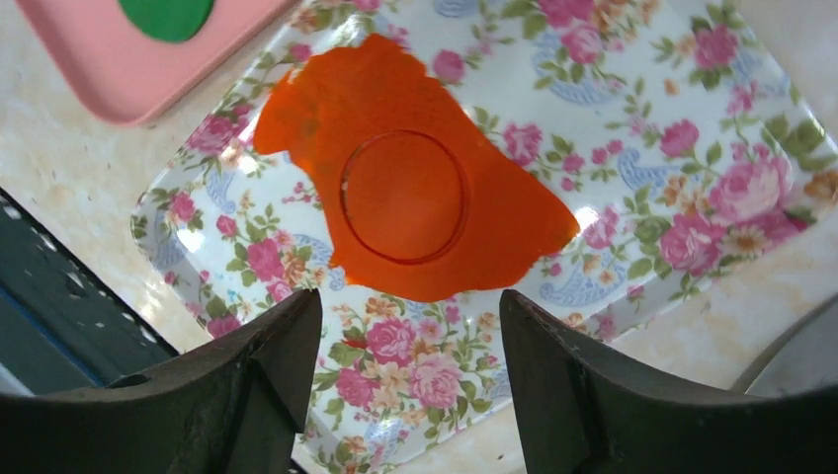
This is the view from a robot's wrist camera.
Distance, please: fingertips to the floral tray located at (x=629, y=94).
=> 13.4 cm, roughly.
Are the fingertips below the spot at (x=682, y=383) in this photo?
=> No.
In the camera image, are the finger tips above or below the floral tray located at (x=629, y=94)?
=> In the camera image, the finger tips are below the floral tray located at (x=629, y=94).
